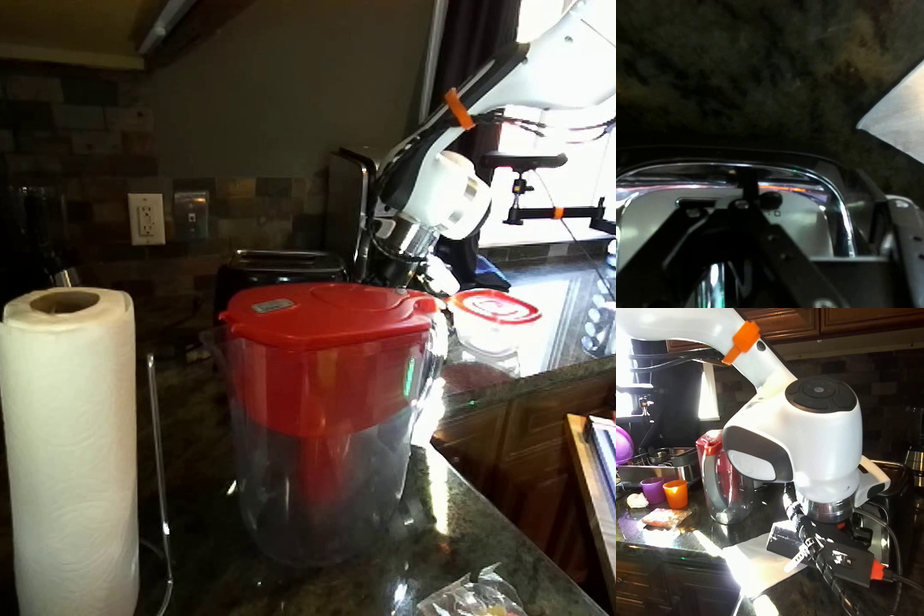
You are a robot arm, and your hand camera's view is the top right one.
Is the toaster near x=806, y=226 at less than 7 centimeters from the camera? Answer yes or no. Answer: no
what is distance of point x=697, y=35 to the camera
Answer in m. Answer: Roughly 0.15 meters.
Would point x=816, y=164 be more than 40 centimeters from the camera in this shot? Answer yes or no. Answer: no
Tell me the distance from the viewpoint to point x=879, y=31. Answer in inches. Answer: It's about 7 inches away.
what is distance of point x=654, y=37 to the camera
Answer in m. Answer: Maybe 0.15 meters.
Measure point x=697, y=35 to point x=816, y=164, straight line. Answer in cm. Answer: About 10 centimeters apart.
